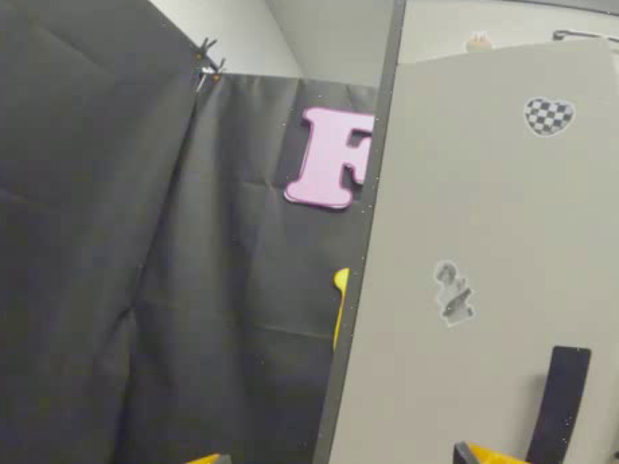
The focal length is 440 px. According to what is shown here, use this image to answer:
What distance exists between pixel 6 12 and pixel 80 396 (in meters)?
1.02

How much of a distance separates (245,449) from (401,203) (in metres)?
0.87

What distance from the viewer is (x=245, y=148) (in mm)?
1202

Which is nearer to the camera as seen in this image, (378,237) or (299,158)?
(378,237)

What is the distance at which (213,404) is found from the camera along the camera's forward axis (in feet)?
3.24

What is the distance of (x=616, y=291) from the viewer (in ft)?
1.05

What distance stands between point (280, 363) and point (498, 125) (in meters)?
0.83

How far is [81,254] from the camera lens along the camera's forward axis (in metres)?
0.93

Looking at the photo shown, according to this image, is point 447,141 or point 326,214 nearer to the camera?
point 447,141

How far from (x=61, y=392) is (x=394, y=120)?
0.96 m

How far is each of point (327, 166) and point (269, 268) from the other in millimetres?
350

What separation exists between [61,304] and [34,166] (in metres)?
0.36

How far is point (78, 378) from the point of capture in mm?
881

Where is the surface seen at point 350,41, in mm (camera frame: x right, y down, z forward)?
(241, -1348, 2418)

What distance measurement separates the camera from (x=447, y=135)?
44.4cm

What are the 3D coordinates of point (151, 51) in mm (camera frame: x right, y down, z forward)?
(-470, -600, 1101)

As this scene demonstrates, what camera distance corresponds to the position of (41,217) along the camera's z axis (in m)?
0.82

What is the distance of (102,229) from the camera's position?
988 millimetres

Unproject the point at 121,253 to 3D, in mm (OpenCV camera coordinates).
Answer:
(-492, 62, 1048)

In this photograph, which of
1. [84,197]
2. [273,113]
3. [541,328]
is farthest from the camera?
[273,113]

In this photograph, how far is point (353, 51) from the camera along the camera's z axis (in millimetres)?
2527

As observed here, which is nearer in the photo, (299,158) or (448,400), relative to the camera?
(448,400)

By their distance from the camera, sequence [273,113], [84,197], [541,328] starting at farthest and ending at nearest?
[273,113] → [84,197] → [541,328]
